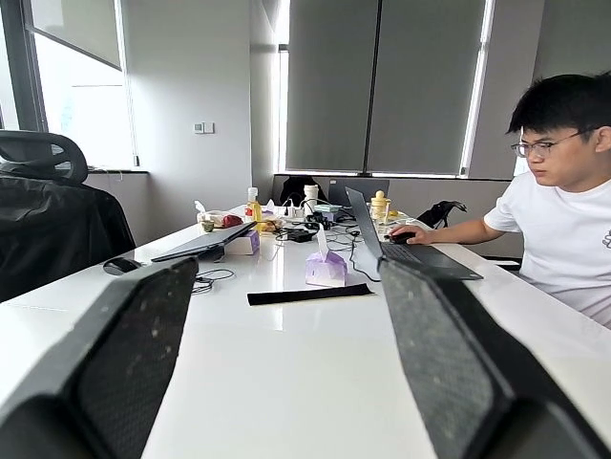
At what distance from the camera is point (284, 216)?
1.48 metres

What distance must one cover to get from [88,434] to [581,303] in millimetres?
1104

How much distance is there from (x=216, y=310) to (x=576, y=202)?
35.40 inches

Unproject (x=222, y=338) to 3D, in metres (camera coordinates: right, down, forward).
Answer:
(-0.120, 0.150, 0.477)

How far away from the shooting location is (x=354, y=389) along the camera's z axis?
14.77 inches

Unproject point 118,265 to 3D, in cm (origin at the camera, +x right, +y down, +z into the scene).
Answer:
(-44.4, 4.5, 73.1)

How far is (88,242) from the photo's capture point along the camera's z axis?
0.80m

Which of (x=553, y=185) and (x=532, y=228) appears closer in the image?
(x=553, y=185)

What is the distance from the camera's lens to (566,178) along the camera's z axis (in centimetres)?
66.2

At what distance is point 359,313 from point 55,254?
807mm

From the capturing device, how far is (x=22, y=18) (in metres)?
1.45

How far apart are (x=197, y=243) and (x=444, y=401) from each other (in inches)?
36.57

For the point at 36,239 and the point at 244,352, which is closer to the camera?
the point at 244,352

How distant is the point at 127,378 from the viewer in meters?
0.07

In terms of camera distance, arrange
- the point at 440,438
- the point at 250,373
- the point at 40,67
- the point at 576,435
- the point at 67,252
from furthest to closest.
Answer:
the point at 40,67 > the point at 67,252 > the point at 250,373 > the point at 440,438 > the point at 576,435

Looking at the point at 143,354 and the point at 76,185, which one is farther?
the point at 76,185

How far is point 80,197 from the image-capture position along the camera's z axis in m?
0.78

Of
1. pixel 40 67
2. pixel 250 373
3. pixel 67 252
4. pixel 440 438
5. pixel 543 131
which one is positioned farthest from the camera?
pixel 40 67

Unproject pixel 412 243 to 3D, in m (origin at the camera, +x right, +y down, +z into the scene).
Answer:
(0.446, -0.015, 1.108)

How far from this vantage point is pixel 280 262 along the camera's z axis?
87.8 cm

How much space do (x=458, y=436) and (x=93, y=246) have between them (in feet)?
3.14

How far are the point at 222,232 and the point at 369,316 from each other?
629 millimetres

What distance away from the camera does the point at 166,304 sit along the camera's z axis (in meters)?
0.08
